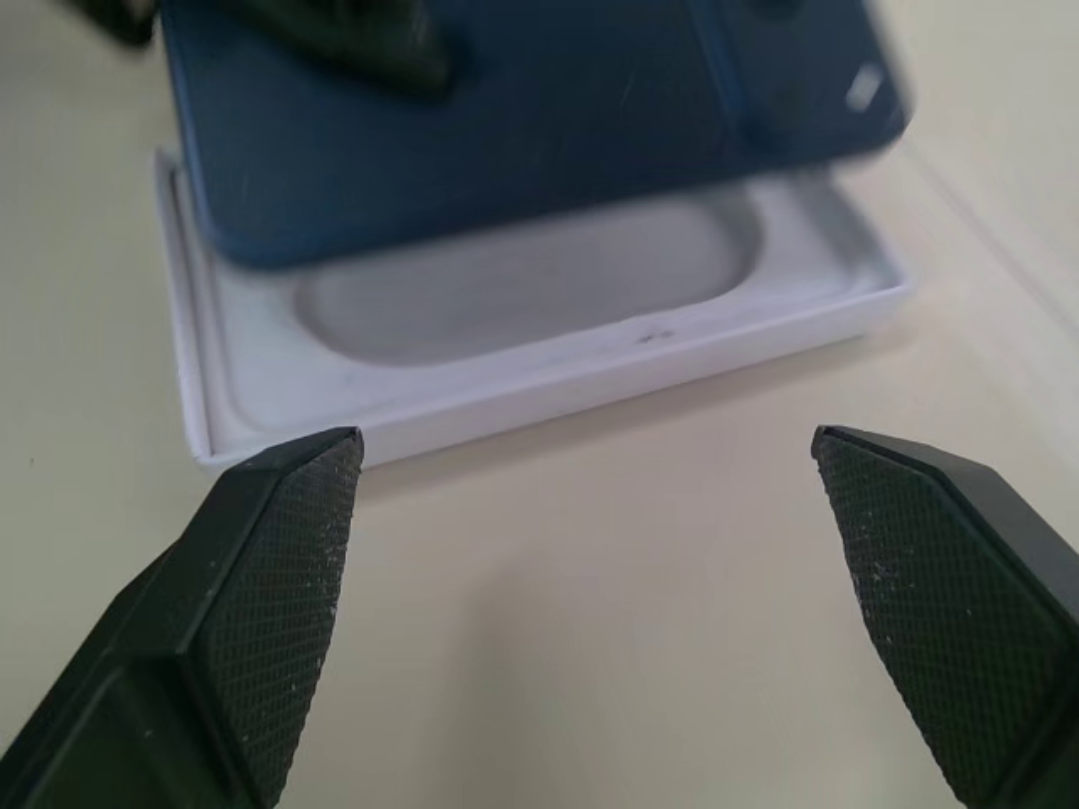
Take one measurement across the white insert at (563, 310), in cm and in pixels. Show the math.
Actual size ~ 20.7 cm
Opposite edges: (174, 310), (891, 310)
Size in pixels = 891 - 174 = 717 px
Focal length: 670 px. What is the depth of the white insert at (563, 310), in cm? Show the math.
Distance from the camera = focal length * actual size / size in pixels = 670 * 20.7 / 717 = 19.3 cm
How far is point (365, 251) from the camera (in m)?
0.137
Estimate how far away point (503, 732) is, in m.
0.125
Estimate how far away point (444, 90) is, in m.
0.139
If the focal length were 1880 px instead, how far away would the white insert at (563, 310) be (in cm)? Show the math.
Distance from the camera = focal length * actual size / size in pixels = 1880 * 20.7 / 717 = 54.3 cm
